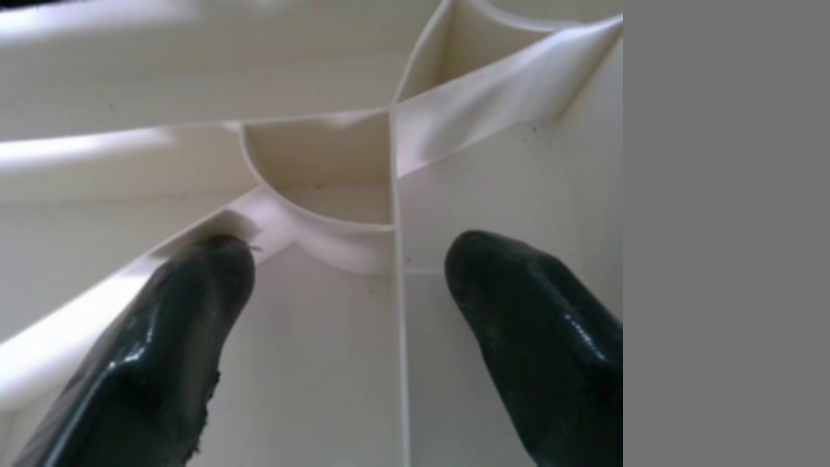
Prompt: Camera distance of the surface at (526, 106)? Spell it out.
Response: one hundred sixteen millimetres

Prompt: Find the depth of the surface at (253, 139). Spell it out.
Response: one hundred one millimetres

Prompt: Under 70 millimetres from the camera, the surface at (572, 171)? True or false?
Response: false

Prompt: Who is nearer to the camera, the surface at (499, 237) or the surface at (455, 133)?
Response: the surface at (499, 237)

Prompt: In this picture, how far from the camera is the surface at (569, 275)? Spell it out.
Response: sixty-nine millimetres

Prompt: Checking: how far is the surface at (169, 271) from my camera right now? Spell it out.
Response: seventy-four millimetres

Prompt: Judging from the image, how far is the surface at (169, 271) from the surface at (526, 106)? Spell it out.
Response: one hundred nine millimetres

